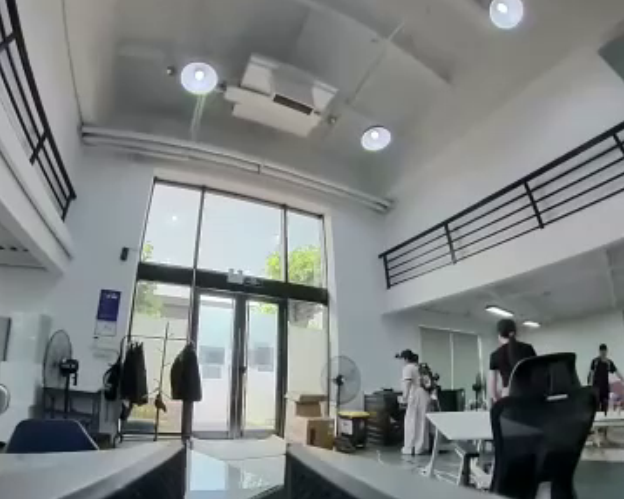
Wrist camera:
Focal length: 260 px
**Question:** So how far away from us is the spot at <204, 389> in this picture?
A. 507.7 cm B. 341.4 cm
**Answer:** B. 341.4 cm

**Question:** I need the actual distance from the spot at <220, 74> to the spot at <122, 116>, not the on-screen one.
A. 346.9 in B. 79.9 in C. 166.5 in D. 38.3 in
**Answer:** B. 79.9 in

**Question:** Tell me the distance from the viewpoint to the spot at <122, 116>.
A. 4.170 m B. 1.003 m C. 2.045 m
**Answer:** A. 4.170 m

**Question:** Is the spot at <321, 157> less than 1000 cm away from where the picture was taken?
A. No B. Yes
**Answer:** B. Yes

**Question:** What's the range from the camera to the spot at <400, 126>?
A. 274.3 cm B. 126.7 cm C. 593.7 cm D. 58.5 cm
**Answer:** C. 593.7 cm

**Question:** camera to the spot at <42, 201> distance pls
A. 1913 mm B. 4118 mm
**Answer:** A. 1913 mm

